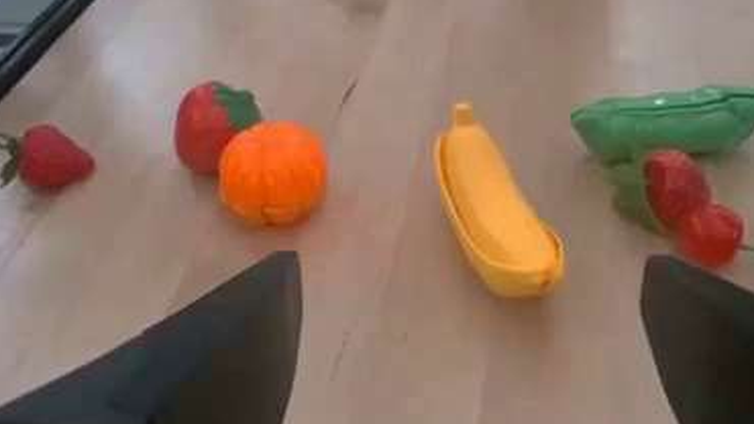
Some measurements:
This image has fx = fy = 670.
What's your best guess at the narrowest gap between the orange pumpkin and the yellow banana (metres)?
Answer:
0.055
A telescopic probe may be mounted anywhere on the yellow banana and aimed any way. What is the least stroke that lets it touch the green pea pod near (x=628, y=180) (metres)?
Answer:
0.047
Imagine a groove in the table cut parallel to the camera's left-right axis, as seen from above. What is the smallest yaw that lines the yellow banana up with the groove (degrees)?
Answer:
72
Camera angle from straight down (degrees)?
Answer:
43
